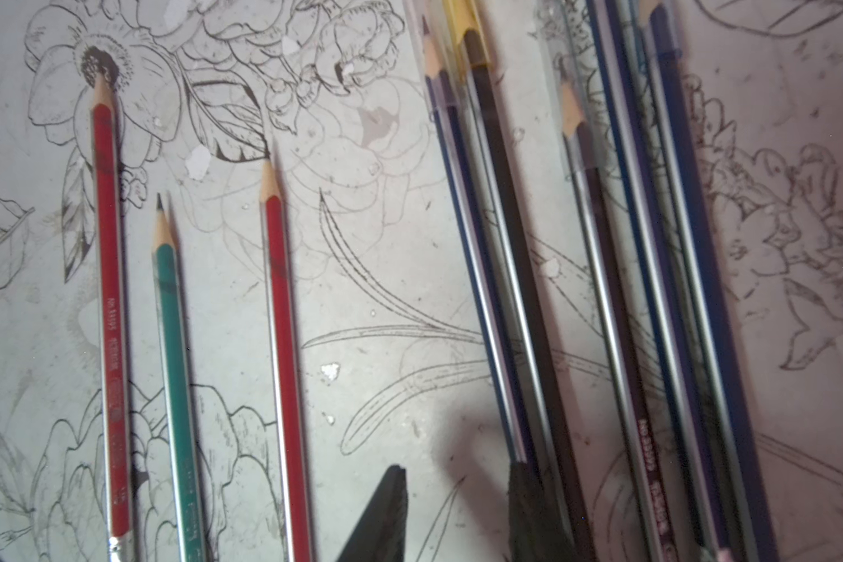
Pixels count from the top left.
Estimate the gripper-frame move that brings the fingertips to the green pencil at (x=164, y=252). 10.5 cm left, 3.4 cm up, 6.0 cm forward
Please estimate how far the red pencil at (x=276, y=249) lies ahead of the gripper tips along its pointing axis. roughly 5.0 cm
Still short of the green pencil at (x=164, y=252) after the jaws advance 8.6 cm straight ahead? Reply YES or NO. NO
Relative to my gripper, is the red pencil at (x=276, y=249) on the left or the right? left
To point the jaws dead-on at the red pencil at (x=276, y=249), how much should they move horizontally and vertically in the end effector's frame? 5.9 cm left, 3.9 cm up
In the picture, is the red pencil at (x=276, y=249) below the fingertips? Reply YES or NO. NO
